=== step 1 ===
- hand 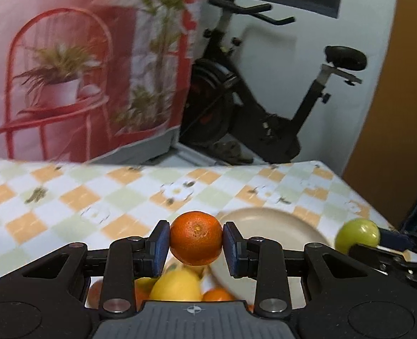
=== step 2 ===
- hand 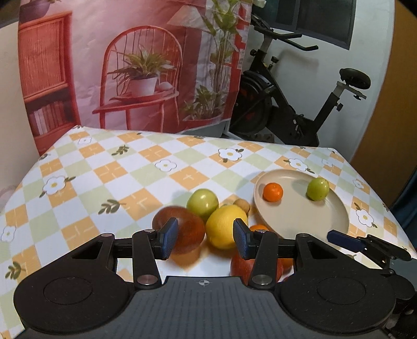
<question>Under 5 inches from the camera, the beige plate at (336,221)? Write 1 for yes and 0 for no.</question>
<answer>0</answer>
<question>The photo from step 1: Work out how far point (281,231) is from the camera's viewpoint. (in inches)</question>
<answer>16.5</answer>
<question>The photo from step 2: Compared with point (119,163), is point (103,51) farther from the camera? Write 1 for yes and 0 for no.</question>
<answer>1</answer>
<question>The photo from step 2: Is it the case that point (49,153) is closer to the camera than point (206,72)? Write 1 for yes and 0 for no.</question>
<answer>1</answer>
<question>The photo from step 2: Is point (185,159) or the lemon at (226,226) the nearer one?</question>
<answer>lemon at (226,226)</answer>
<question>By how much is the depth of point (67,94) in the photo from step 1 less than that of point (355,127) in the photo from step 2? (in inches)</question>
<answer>10.7</answer>
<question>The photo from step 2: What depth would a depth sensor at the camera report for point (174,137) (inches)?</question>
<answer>19.6</answer>
